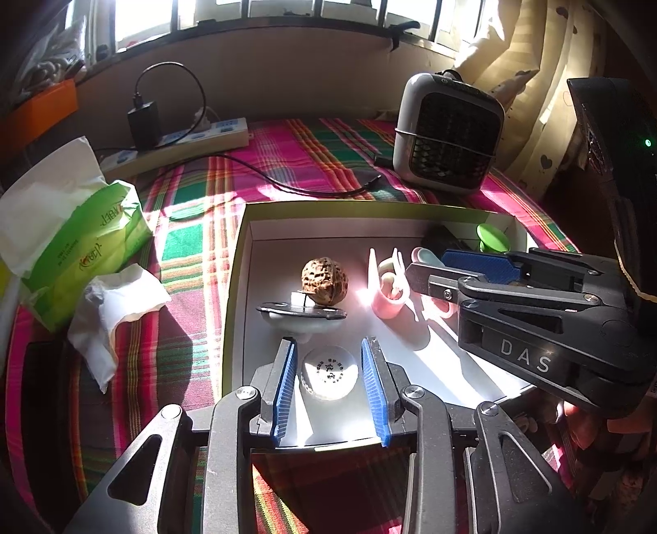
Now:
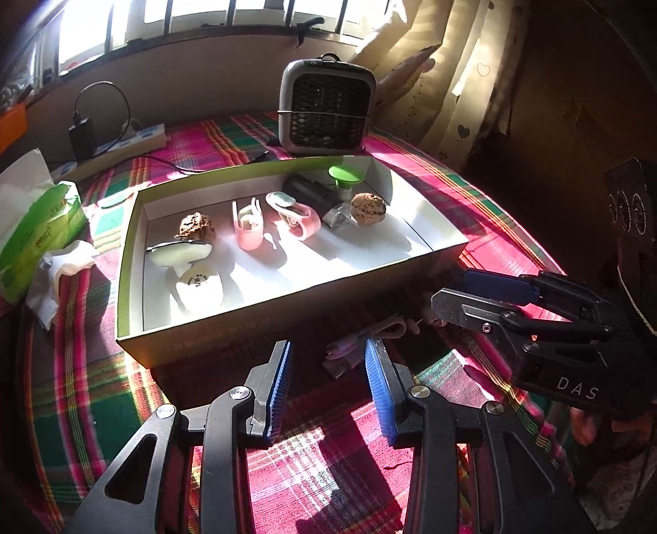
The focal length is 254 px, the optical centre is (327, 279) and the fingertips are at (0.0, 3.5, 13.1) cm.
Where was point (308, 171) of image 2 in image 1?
[451, 222]
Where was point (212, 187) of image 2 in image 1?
[334, 220]
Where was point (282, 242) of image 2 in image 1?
[425, 314]
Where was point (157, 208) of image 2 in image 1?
[265, 234]
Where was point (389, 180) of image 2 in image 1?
[522, 244]
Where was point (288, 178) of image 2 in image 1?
[431, 228]
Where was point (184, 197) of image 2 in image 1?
[297, 224]
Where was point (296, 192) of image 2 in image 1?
[441, 249]
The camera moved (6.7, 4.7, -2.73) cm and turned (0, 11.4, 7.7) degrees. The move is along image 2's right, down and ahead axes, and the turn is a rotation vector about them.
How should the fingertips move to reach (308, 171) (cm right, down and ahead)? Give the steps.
Same point in image 1: (451, 222)
Lens distortion: too large to triangulate
Depth by eye ≈ 23.2 cm
Right of the camera ≈ -1.9 cm
Down from the camera ≈ -10.6 cm
Offset = (right, down, depth) − fingertips = (-1.9, -10.6, 23.2) − (0.0, 3.5, 13.1) = (-1.9, -14.1, 10.1) cm
If I closed now, would that point be between the fingertips? no
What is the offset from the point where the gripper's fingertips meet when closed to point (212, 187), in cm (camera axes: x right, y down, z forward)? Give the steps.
Same point in image 1: (334, 220)
Lens distortion: too large to triangulate
Depth by eye ≈ 20.0 cm
Right of the camera ≈ -10.4 cm
Down from the camera ≈ -8.2 cm
Offset = (right, down, depth) − fingertips = (-10.4, -8.2, 20.0) − (0.0, 3.5, 13.1) = (-10.4, -11.7, 6.9) cm
If I closed now, would that point be between the fingertips? no
